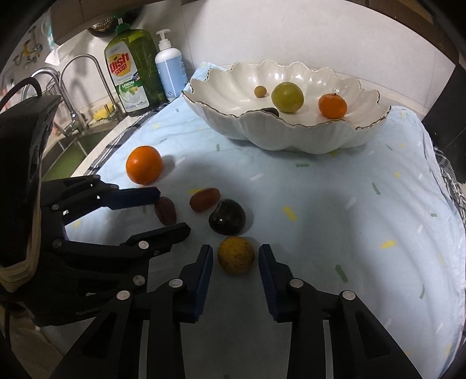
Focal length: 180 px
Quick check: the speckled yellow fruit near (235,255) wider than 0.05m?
no
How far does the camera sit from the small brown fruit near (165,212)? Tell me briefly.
The depth is 0.153m.
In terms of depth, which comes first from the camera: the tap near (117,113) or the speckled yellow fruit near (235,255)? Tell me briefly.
Should be the speckled yellow fruit.
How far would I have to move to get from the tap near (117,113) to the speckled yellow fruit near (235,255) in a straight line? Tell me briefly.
My estimate is 0.506m.
